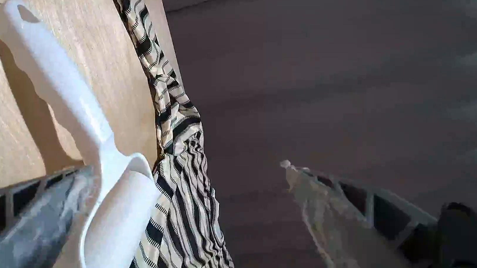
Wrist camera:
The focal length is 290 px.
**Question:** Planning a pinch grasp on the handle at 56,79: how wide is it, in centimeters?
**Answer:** I'd estimate 2.7 centimeters.

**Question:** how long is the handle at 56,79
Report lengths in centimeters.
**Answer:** Roughly 10.1 centimeters.

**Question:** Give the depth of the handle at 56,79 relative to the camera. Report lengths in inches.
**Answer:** Maybe 6.2 inches.

